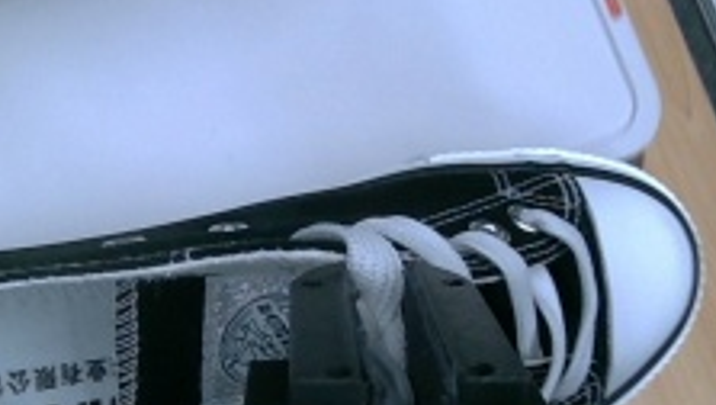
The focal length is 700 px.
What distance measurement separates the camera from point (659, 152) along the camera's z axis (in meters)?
0.467

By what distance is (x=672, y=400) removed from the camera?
0.440 metres

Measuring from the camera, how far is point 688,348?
1.471 feet

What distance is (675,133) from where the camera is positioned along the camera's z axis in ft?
1.548

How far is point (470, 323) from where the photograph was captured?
3.47 inches

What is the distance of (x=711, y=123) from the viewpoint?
48.0 cm
